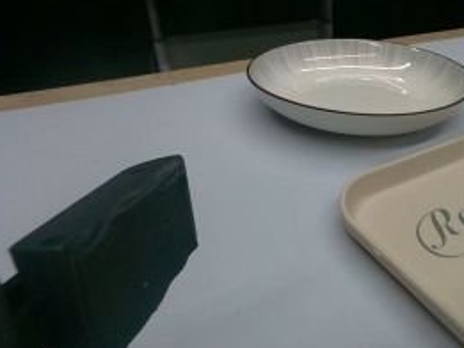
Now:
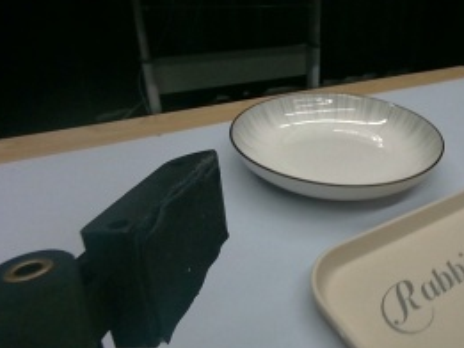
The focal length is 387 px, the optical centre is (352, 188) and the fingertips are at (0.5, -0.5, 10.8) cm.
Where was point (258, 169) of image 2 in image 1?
[277, 103]
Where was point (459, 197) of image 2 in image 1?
out of view
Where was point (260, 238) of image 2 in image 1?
[282, 173]
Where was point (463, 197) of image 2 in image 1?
out of view
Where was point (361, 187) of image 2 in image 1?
[389, 116]
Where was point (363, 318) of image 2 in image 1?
[398, 243]
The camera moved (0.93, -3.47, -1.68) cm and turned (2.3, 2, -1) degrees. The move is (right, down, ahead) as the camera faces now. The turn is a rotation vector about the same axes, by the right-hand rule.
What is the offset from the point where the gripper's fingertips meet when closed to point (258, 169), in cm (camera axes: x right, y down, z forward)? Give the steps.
Same point in image 1: (277, 103)
Lens distortion: small
Without the rotation = (277, 103) rotated by (-2.3, -2, 1) degrees = (265, 117)
Shift in y = 117 - 169 = -52 px
Pixels from centre = 117 - 188 = -71 px
Depth = (focal length × move down - pixels from centre × move ahead) / shift = (387 × (-3.47) - (-71) × (-1.68)) / (-52) = (-1342.89 - 119.28) / (-52) = -1462.17 / (-52) = 28.1 cm
Right of the camera = (x - centre x) × depth / focal length = (258 - 352) × 28.1 / 387 = -6.8 cm
Down from the camera = (y - centre y) × depth / focal length = (169 - 188) × 28.1 / 387 = -1.4 cm
Offset = (right, down, depth) - fingertips = (-6.8, -1.4, 28.1) - (0.5, -0.5, 10.8) = (-7.3, -0.9, 17.3) cm
Between the fingers? no
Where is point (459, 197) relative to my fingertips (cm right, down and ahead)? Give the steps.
Same point in image 1: out of view, so can't triangulate
Depth ≈ 29.9 cm
Right of the camera = (x - centre x) × depth / focal length = (459 - 352) × 29.9 / 387 = 8.3 cm
Down from the camera = (y - centre y) × depth / focal length = (197 - 188) × 29.9 / 387 = 0.7 cm
Offset = (right, down, depth) - fingertips = (8.3, 0.7, 29.9) - (0.5, -0.5, 10.8) = (7.8, 1.2, 19.1) cm
Between the fingers? no
